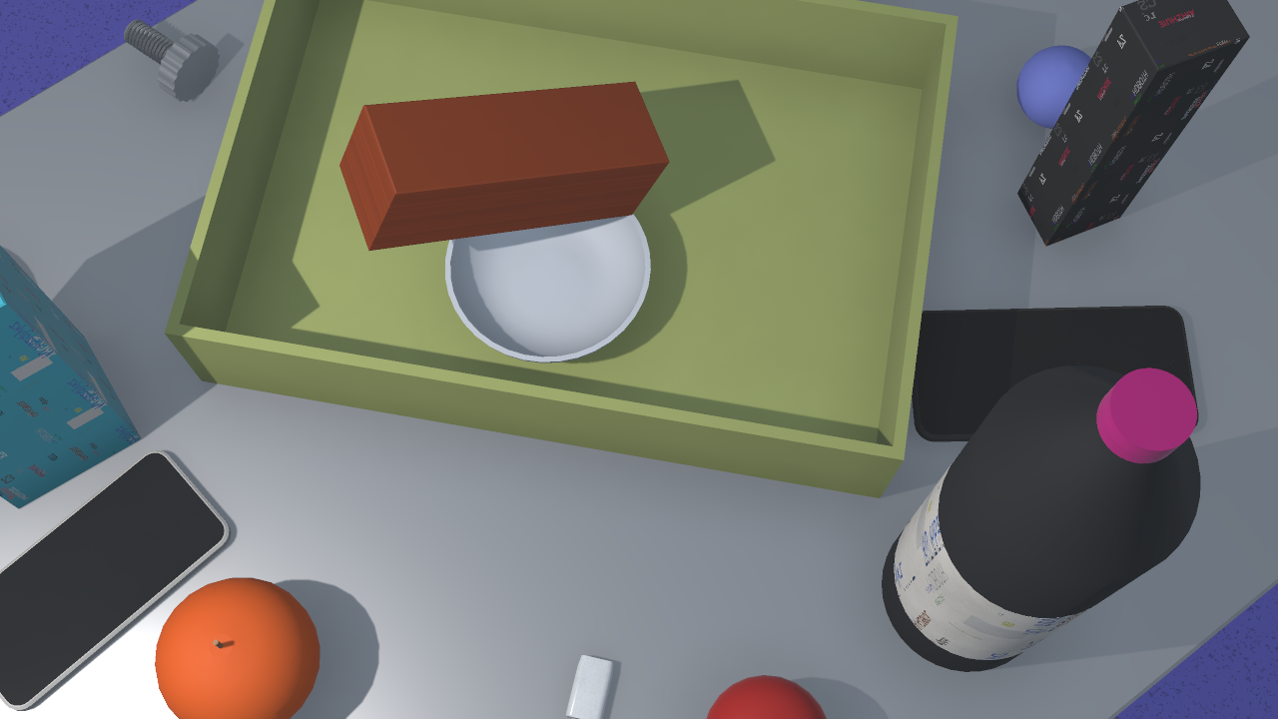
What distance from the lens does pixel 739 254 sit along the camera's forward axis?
88.7 centimetres

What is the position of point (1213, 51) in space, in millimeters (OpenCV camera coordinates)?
(265, -142, 714)

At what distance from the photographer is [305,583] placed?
2.700 feet

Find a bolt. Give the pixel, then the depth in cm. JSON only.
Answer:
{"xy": [176, 60], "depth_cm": 88.7}

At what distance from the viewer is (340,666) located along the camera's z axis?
80.8 cm

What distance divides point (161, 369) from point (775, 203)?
36.0 cm

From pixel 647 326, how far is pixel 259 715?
296 millimetres

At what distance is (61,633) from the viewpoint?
804 millimetres

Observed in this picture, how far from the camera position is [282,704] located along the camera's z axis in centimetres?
75.0

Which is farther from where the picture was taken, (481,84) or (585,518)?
(481,84)

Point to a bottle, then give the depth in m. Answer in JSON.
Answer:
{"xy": [1045, 513], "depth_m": 0.580}

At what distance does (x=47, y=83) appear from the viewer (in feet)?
5.958

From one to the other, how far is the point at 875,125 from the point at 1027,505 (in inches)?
15.12

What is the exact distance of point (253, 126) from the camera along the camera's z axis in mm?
855

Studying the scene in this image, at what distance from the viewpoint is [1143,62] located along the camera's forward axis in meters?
0.718

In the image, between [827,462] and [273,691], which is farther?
[827,462]

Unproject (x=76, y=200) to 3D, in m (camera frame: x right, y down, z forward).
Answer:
(-0.326, -0.092, 0.897)

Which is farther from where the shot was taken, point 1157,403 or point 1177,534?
point 1177,534

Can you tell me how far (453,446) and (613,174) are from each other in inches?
6.86
